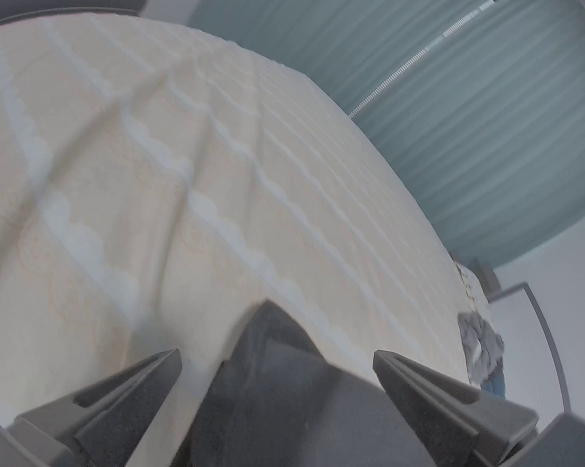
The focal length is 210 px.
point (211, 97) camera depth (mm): 200
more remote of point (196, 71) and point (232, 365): point (196, 71)
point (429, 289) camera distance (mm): 409
